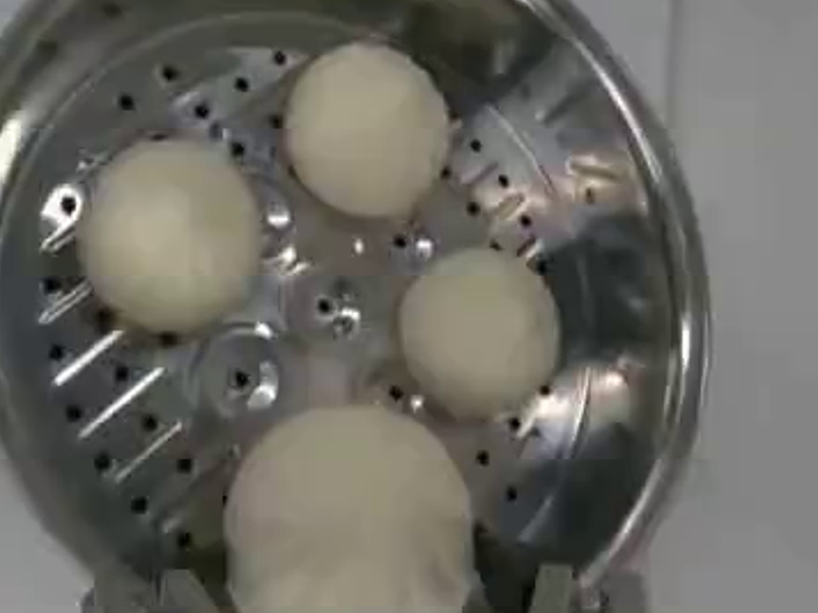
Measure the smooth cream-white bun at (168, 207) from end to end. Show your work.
Actual size ≈ 7.4 cm
Opposite edges: (168, 141), (168, 331)
Size in the image = 331 - 141 = 190 px
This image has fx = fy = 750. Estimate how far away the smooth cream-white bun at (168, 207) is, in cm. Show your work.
Distance = focal length × actual size / size in the image = 750 × 7.4 / 190 = 29.2 cm
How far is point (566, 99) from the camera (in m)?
0.336
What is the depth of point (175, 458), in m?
0.312
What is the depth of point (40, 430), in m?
0.290
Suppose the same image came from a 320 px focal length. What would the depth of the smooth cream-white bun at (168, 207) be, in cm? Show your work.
Distance = focal length × actual size / size in the image = 320 × 7.4 / 190 = 12.5 cm
